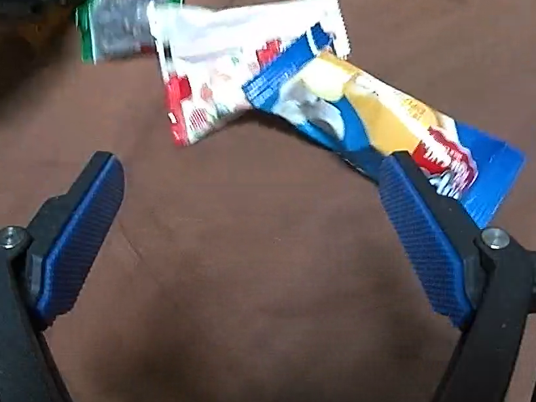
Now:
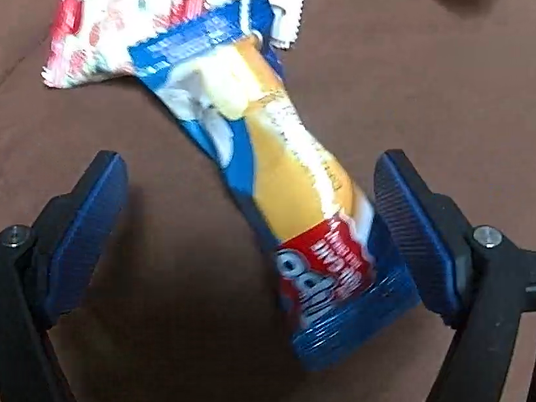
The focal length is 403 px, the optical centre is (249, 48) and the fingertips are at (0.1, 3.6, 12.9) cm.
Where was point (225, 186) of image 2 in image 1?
[343, 161]
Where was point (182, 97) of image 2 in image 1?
[293, 106]
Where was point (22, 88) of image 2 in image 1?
[155, 155]
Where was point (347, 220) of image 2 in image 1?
[439, 130]
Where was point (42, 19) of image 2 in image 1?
[154, 101]
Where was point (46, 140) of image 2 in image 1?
[189, 188]
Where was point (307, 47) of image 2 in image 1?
[360, 54]
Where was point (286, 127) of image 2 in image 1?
[374, 87]
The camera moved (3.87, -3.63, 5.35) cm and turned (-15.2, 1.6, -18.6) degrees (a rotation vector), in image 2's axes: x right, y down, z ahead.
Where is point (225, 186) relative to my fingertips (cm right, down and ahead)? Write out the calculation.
Match in image 1: (343, 161)
Lens distortion: small
Without the rotation = (343, 161) rotated by (15.2, -1.6, 18.6) degrees = (305, 74)
Disparity in y = 74 - 186 = -112 px
Pixels from centre = 74 - 48 = 26 px
Depth = (focal length * move down - pixels from centre * move ahead) / disparity = (403 * (-3.63) - 26 * 5.35) / (-112) = (-1462.89 - 139.1) / (-112) = -1601.99 / (-112) = 14.3 cm
Right of the camera: about -0.9 cm
Down from the camera: about 5.1 cm
From the fingertips = (right, down, depth) - fingertips = (-0.9, 5.1, 14.3) - (0.1, 3.6, 12.9) = (-1.0, 1.5, 1.4) cm
Is that point where the fingertips would close? maybe
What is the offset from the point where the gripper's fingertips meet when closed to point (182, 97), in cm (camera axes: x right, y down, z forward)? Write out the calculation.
Match in image 1: (293, 106)
Lens distortion: small
Without the rotation = (293, 106) rotated by (15.2, -1.6, 18.6) degrees = (278, 9)
Disparity in x = 278 - 182 = 96 px
Pixels from centre = 278 - 249 = 29 px
Depth = (focal length * move right - pixels from centre * move ahead) / disparity = (403 * 3.87 - 29 * 5.35) / 96 = (1559.61 - 155.15) / 96 = 1404.46 / 96 = 14.6 cm
Right of the camera = (x - centre x) * depth / focal length = (182 - 249) * 14.6 / 403 = -2.4 cm
Down from the camera = (y - centre y) * depth / focal length = (97 - 48) * 14.6 / 403 = 1.8 cm
From the fingertips = (right, down, depth) - fingertips = (-2.4, 1.8, 14.6) - (0.1, 3.6, 12.9) = (-2.5, -1.8, 1.7) cm
Is that point where the fingertips would close? no
